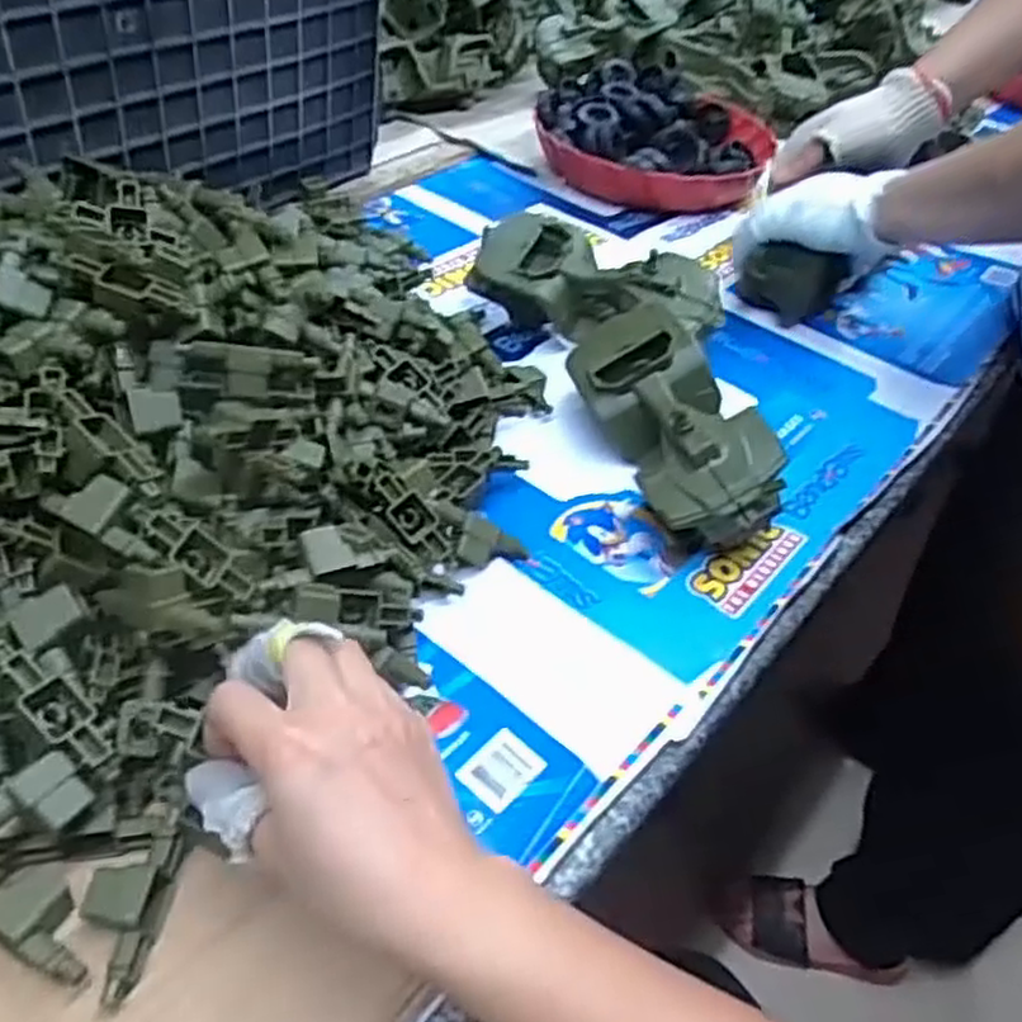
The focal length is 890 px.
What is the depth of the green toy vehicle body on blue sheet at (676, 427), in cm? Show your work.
Edge pixels: (600, 322), (754, 533)
True size ≈ 15.7 cm
Size in pixels = sqrt((754 - 600)^2 + (533 - 322)^2) = 261 px
Distance from the camera = focal length * true size / size in pixels = 890 * 15.7 / 261 = 53.5 cm
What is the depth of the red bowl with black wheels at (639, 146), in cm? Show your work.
Edge pixels: (544, 90), (748, 197)
True size ≈ 22.7 cm
Size in pixels = sqrt((748 - 544)^2 + (197 - 90)^2) = 230 px
Distance from the camera = focal length * true size / size in pixels = 890 * 22.7 / 230 = 87.8 cm
